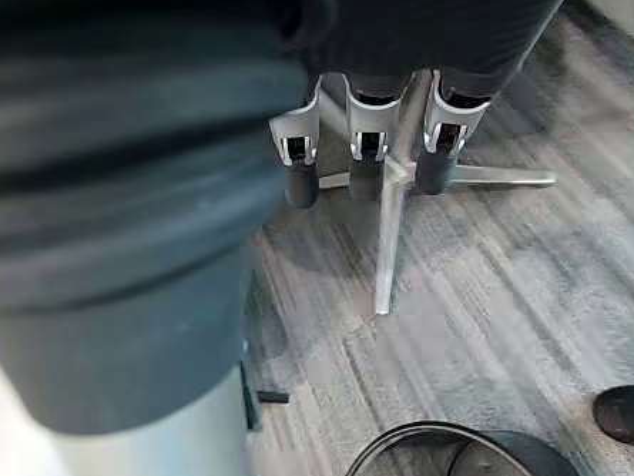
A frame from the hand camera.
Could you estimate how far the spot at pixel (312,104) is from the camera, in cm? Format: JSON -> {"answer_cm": 11.4}
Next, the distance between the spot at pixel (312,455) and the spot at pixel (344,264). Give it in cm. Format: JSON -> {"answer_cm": 33.9}
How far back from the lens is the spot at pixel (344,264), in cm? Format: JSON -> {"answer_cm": 84.2}
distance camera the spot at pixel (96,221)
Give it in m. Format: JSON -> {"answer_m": 0.052}
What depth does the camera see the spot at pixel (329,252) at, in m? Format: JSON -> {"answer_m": 0.871}
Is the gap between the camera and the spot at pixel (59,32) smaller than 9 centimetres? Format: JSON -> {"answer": true}
